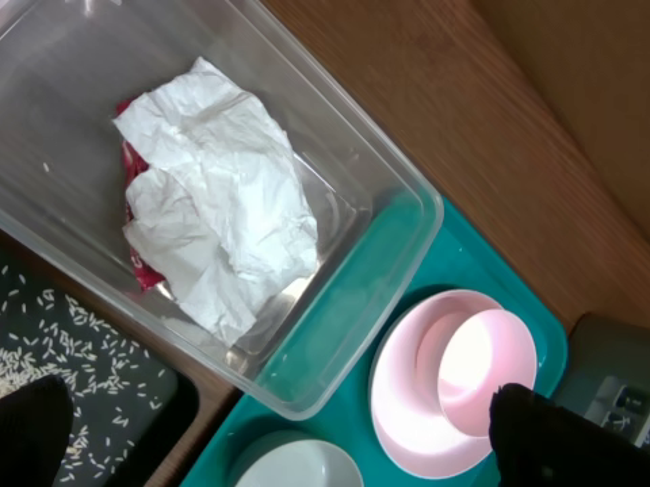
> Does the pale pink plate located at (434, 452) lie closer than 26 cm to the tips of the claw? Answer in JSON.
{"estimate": false}
